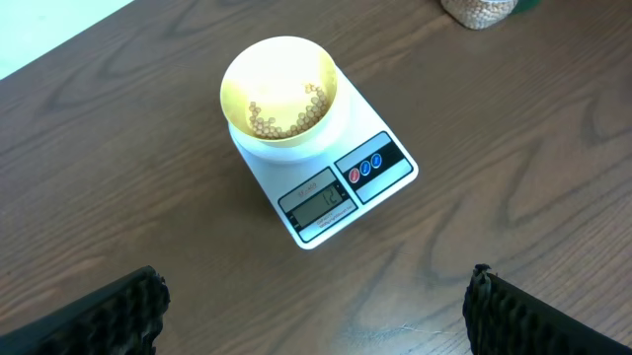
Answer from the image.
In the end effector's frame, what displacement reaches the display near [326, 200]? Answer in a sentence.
It's 0.008 m to the right, 0.099 m down and 0.223 m forward in the gripper's frame.

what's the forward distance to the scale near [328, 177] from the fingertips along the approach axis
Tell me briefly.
Around 0.238 m to go.

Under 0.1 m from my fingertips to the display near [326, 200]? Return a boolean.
False

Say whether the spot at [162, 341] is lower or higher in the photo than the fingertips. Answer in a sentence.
In the photo, the spot at [162, 341] appears lower than the fingertips.

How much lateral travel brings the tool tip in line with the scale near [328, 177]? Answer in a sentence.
It comes to 0.011 m to the right.

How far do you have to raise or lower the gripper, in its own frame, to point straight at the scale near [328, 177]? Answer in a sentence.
The TCP, moving up or down in gripper coordinates to center on the scale near [328, 177], needs to go 0.079 m down.

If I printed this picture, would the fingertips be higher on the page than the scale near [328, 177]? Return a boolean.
False.

